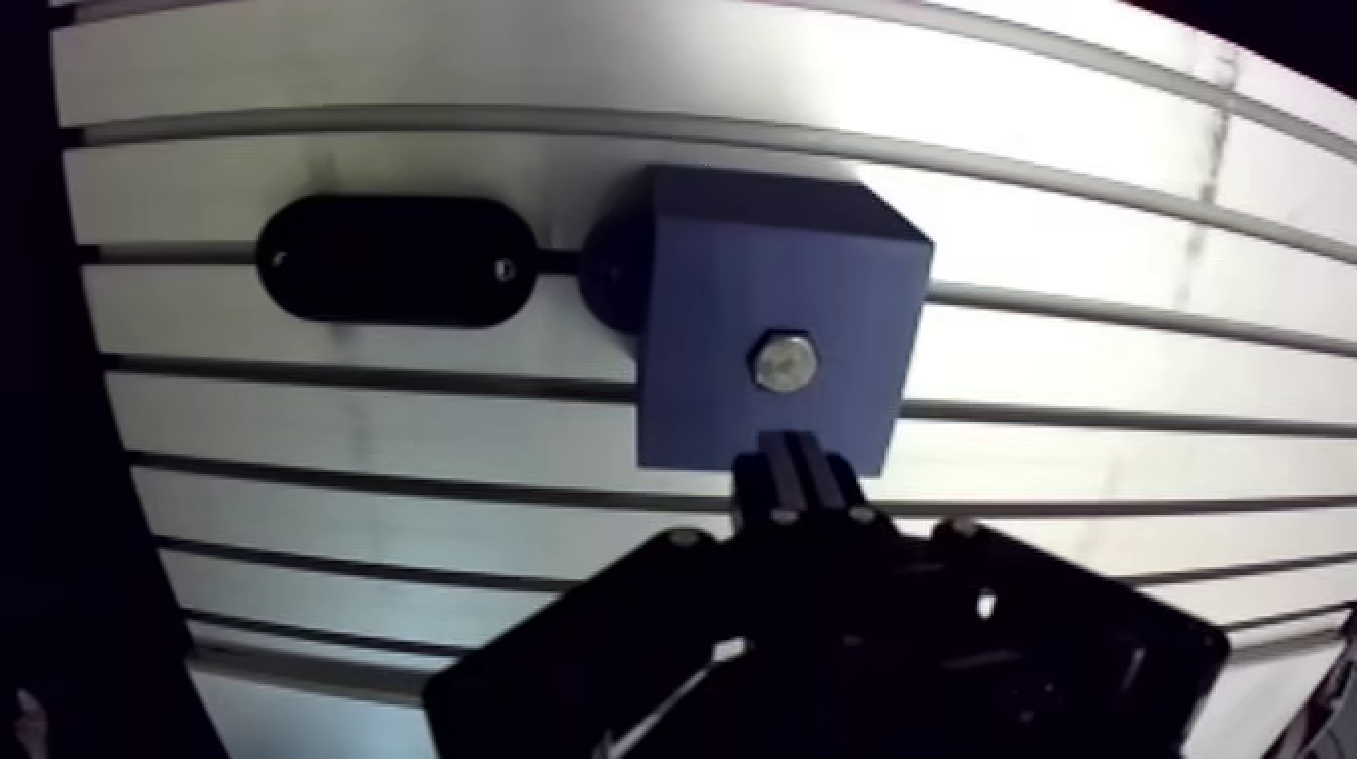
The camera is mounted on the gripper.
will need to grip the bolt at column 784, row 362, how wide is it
Approx. 1.9 centimeters

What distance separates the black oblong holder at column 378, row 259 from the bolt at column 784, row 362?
Approx. 14.2 centimeters

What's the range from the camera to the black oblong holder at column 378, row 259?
Approx. 25.2 centimeters

